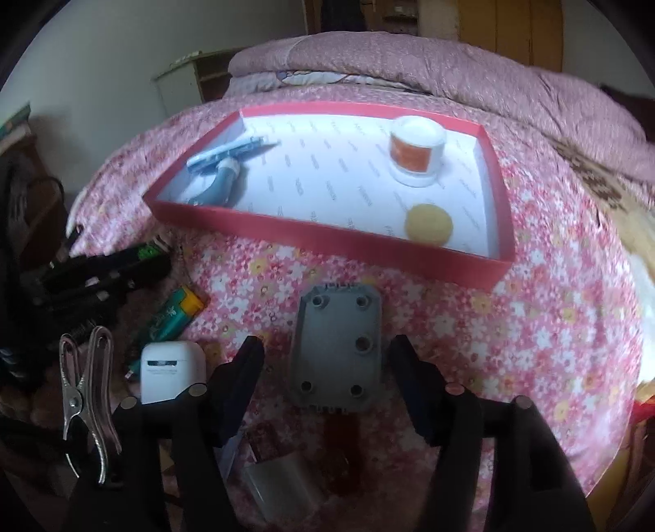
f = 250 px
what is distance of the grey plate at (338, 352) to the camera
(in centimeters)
12.0 cm.
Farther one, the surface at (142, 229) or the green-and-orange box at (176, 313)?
The surface at (142, 229).
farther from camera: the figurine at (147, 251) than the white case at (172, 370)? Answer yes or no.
Yes.
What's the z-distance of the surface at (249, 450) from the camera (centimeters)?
10.0 cm.
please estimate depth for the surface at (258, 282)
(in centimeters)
15.2 cm.
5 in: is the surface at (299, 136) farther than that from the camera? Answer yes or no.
Yes.
